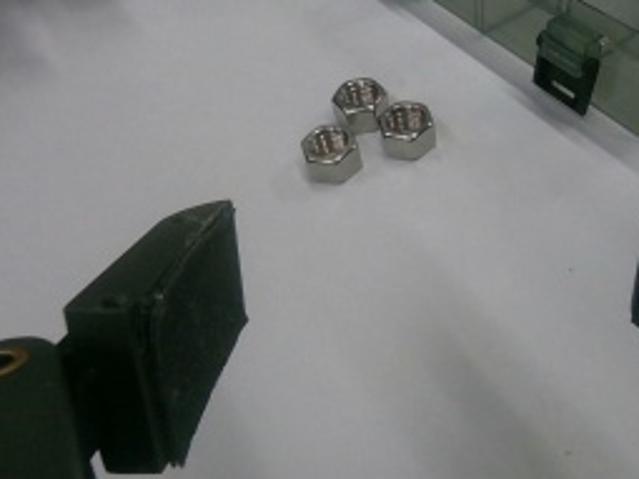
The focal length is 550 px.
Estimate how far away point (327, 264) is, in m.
0.191
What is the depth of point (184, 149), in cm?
23.3
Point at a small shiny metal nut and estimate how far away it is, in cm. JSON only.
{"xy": [407, 121], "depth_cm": 22.0}
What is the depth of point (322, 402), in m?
0.162
